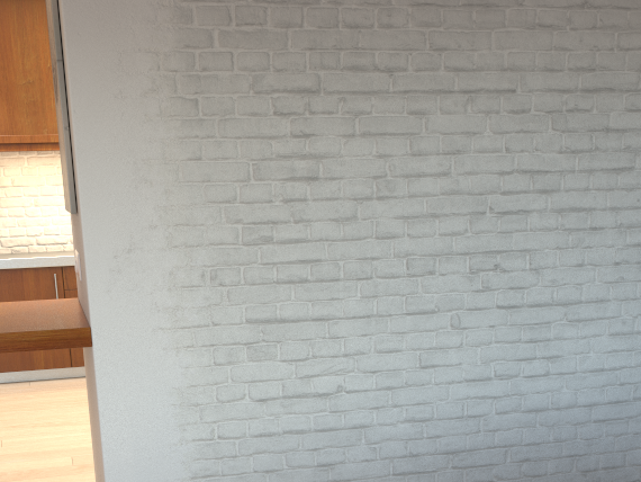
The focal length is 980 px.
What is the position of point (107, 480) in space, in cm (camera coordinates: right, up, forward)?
(-81, -89, 361)

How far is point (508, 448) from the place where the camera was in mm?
4072

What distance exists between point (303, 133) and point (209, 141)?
0.35 metres

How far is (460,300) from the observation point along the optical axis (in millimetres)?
3970

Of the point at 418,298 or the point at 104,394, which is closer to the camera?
the point at 104,394

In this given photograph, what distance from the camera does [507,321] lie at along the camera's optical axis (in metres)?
4.03

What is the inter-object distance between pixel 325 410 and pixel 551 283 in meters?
1.07

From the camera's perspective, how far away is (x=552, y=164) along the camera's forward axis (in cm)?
404

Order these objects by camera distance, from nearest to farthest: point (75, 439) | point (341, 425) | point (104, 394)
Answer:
1. point (104, 394)
2. point (341, 425)
3. point (75, 439)

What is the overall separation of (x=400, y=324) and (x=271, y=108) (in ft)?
3.11

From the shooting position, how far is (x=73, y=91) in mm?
3532

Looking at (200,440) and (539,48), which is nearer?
(200,440)

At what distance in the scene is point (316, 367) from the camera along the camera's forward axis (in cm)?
382

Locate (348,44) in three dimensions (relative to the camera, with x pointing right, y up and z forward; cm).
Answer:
(10, 69, 379)

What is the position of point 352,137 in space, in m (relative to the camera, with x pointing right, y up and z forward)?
(0.12, 0.37, 3.81)

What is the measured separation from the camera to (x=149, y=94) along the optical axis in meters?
3.60

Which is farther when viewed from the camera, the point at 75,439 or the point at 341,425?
the point at 75,439

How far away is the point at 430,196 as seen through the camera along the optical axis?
12.8ft

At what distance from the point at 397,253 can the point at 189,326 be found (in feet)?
2.80

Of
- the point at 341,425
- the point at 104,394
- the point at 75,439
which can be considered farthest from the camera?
the point at 75,439

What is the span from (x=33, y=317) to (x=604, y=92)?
2.41 meters

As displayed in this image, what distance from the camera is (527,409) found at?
13.4 ft

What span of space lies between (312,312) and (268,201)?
0.45 m
